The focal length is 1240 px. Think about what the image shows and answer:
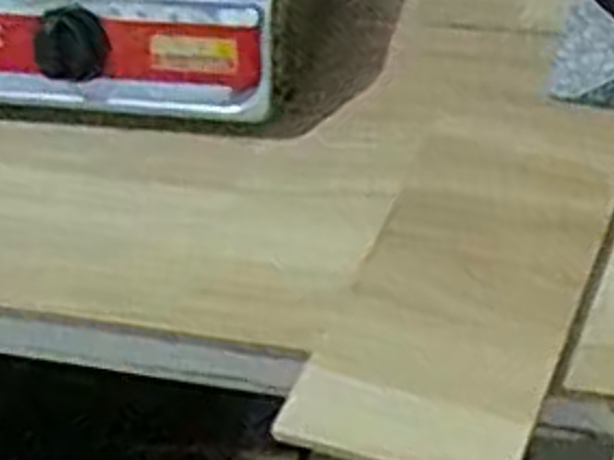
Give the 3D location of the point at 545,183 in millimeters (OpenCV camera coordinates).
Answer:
(149, -29, 762)

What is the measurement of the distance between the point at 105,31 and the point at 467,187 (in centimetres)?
25.8

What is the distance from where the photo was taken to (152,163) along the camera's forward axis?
2.713 feet

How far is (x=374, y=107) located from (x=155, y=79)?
5.74 inches

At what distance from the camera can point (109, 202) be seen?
2.640 feet

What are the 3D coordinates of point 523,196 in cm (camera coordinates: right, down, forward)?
(13.4, -2.1, 75.8)

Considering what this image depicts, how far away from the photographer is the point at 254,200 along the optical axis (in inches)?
30.64

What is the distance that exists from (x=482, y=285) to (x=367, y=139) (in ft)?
0.471

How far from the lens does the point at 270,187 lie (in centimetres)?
78.1

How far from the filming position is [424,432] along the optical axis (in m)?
0.653

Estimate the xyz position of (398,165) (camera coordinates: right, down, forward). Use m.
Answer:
(0.058, -0.041, 0.781)

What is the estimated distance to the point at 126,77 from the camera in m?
0.828

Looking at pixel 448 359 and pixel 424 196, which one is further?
pixel 424 196

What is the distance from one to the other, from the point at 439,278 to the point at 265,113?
172 millimetres

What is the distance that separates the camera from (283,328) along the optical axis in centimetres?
72.9

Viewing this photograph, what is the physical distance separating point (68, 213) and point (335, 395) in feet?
0.779

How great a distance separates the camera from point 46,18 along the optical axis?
82.8 centimetres

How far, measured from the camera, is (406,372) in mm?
686

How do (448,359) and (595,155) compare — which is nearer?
(448,359)

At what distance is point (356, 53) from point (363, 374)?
26.6 cm
